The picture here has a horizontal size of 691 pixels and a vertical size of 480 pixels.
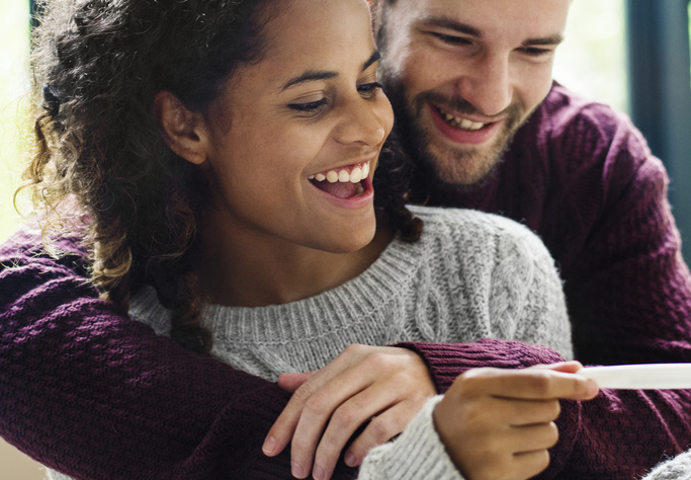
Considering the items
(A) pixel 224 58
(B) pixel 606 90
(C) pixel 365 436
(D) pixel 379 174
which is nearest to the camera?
(C) pixel 365 436

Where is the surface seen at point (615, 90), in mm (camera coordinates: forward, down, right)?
(2537, -393, 712)

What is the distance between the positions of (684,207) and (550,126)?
1.08 metres

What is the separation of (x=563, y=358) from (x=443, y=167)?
0.41 m

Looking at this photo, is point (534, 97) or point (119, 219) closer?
point (119, 219)

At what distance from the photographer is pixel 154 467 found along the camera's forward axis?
97 centimetres

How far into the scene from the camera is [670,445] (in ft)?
3.56

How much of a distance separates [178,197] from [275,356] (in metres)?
0.22

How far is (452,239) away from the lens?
48.0 inches

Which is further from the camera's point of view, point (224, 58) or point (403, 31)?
point (403, 31)

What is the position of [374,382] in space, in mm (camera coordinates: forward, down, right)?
(918, 131, 28)

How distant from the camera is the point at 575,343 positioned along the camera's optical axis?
146cm

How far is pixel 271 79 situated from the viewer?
1070 millimetres

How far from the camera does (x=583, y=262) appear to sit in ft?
4.89

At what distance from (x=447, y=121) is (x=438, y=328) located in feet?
1.28

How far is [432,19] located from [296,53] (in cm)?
39

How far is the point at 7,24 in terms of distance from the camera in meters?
2.26

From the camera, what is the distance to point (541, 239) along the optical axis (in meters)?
1.49

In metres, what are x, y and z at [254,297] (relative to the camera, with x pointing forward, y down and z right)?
(1.22, 0.07, -0.11)

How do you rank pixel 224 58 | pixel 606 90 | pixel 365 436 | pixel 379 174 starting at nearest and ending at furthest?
pixel 365 436 → pixel 224 58 → pixel 379 174 → pixel 606 90

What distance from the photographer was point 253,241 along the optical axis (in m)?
1.21

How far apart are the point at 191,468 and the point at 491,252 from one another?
448 mm

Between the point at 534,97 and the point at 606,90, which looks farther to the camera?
the point at 606,90
